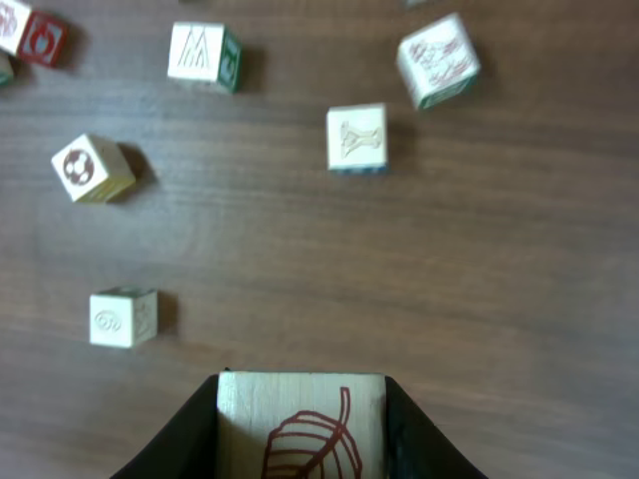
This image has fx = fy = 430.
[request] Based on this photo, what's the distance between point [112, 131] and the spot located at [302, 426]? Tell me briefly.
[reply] Somewhere around 25.9 cm.
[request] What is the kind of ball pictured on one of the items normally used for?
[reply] Playing soccer.
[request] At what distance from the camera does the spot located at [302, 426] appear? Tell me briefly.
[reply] 7.9 cm.
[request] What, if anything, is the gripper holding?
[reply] The gripper is holding a pale block with a dark red leaf design.
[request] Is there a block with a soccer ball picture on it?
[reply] Yes, one of the blocks shows a soccer ball.
